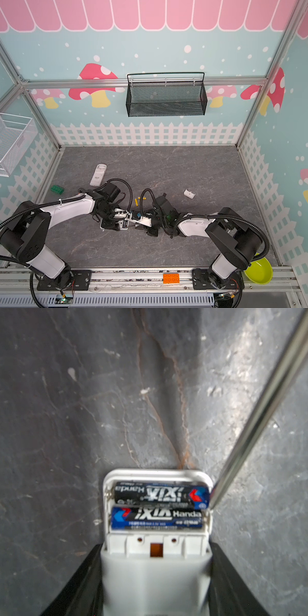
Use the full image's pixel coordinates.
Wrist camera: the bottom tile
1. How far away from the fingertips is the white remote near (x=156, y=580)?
0.016 m
